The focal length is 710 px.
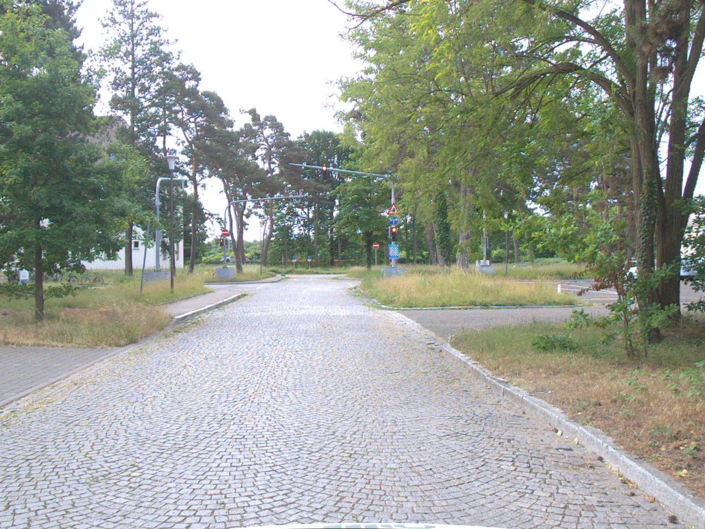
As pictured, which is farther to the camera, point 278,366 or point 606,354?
point 278,366

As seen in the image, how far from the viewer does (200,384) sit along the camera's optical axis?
9.25 m

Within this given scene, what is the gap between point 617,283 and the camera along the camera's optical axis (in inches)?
385

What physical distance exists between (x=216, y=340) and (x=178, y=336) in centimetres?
190

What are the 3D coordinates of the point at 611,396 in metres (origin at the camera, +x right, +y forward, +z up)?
(2.58, 7.16, -1.25)

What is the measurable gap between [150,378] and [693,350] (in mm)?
7914

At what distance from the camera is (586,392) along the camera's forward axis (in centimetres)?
743

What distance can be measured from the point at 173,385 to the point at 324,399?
236 centimetres

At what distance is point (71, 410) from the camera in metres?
7.94

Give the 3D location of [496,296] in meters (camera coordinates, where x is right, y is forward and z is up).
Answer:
(5.05, 24.99, -1.07)

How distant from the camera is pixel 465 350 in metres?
12.2

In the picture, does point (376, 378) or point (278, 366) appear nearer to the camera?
point (376, 378)

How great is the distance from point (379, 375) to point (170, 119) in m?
51.4

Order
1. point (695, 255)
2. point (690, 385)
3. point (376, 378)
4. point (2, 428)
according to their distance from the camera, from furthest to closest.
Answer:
point (695, 255), point (376, 378), point (2, 428), point (690, 385)

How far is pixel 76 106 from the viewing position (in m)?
16.0

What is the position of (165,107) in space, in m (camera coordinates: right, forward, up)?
(-15.13, 57.32, 12.13)

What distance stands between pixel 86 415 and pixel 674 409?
19.1ft

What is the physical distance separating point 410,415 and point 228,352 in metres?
5.87

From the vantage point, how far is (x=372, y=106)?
1375 centimetres

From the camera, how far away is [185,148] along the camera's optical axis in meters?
58.3

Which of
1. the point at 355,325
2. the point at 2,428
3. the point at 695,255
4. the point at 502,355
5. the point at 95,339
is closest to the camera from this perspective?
the point at 2,428

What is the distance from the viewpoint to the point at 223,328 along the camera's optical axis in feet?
56.0
